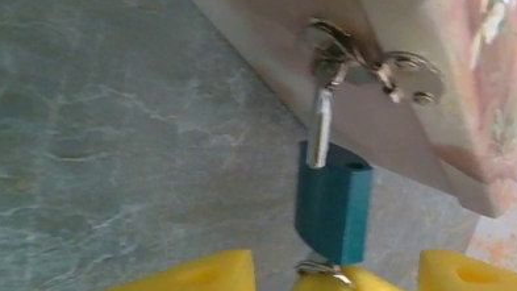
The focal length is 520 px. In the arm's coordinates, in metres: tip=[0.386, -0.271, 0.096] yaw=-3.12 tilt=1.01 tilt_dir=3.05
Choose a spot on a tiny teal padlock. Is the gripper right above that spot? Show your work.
Tiny teal padlock: pixel (334, 207)
Spot straight below the gripper: (68, 135)
Error right in the picture ~ 0.025 m
Error up in the picture ~ -0.013 m
Picture right, in the arm's axes = (cos(yaw), sin(yaw)) = (cos(-3.12), sin(-3.12)) = (-1.000, -0.022)
Picture up, in the arm's axes = (-sin(yaw), cos(yaw)) = (0.022, -1.000)
Move = error right * picture right + error up * picture up = 0.025 * (-1.000, -0.022) + (-0.013) * (0.022, -1.000) = (-0.025, 0.012) m
Target = tip + move = (0.386, -0.271) + (-0.025, 0.012) = (0.361, -0.259) m
Length of the move = sqrt((-0.025)**2 + 0.012**2) = 0.028 m
Lined up (within 0.02 m)? 0.028 >= 0.02, so no
